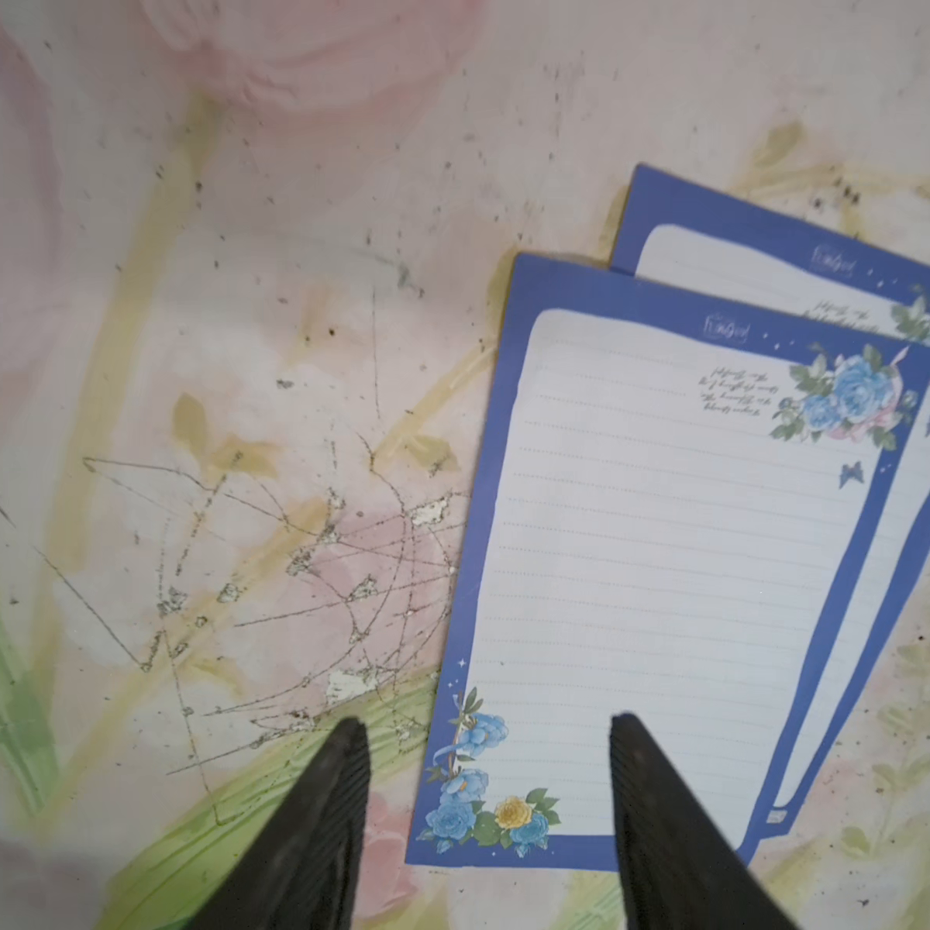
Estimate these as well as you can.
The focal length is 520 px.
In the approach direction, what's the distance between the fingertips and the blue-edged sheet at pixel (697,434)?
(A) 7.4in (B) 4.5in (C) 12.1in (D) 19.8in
(B) 4.5in

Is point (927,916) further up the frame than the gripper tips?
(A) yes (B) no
(B) no

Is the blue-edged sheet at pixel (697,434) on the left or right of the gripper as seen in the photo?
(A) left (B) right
(B) right

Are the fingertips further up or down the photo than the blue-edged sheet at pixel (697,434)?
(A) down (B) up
(A) down

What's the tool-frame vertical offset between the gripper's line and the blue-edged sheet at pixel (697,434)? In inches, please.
Up 0.2in.

